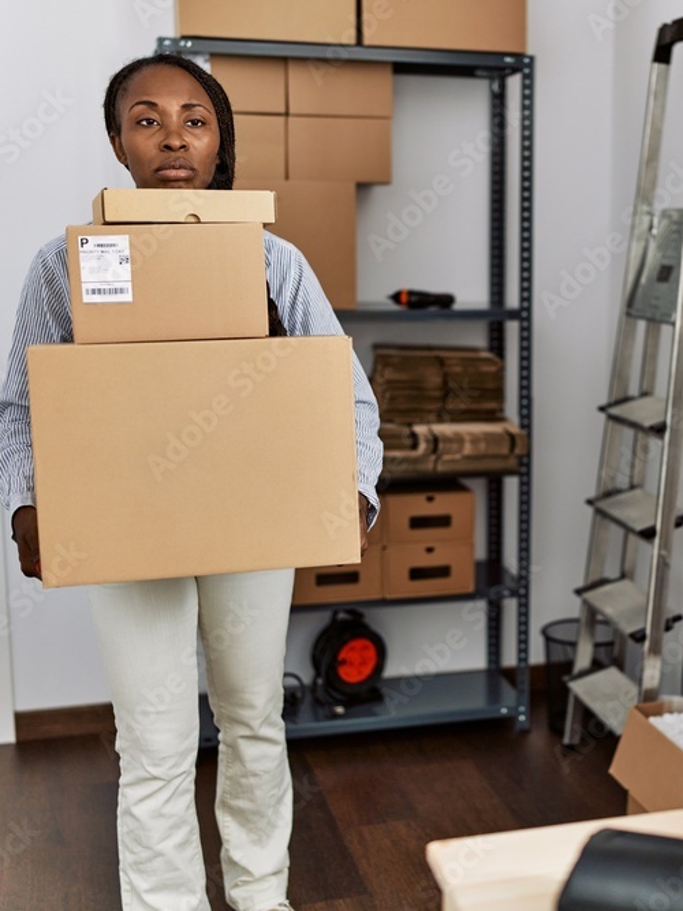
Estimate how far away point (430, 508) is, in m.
3.40
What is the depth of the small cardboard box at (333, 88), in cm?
317.2
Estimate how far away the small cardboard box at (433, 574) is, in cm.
341.6
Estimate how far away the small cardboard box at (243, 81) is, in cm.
311.1
